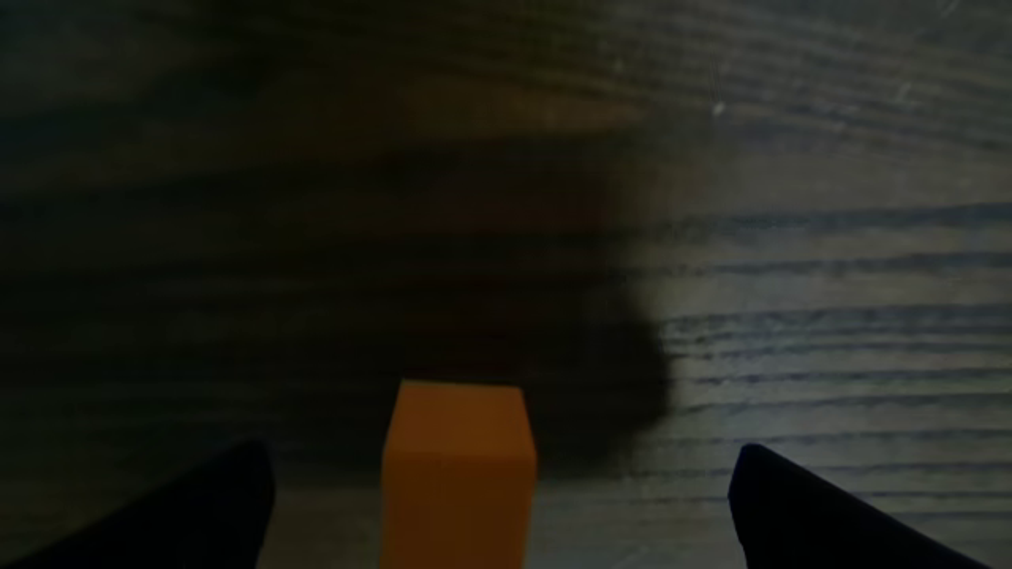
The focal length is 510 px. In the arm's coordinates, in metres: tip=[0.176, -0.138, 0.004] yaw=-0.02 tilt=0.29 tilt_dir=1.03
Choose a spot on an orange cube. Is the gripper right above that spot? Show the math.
Orange cube: at (459, 471)
Where the gripper would land: (496, 475)
Offset right in the image ≈ -0.007 m
Offset up in the image ≈ 0.007 m
Image right, in the arm's axes = (cos(yaw), sin(yaw)) = (cos(-0.02), sin(-0.02)) = (1.000, -0.020)
Image up, in the arm's axes = (-sin(yaw), cos(yaw)) = (0.020, 1.000)
Move = offset right · image right + offset up · image up = -0.007 · (1.000, -0.020) + 0.007 · (0.020, 1.000) = (-0.007, 0.007) m
Goal = tip + move = (0.176, -0.138) + (-0.007, 0.007) = (0.169, -0.131) m
Distance to move = √((-0.007)² + 0.007²) = 0.010 m
Lined up (within 0.02 m)? 0.010 < 0.02, so yes
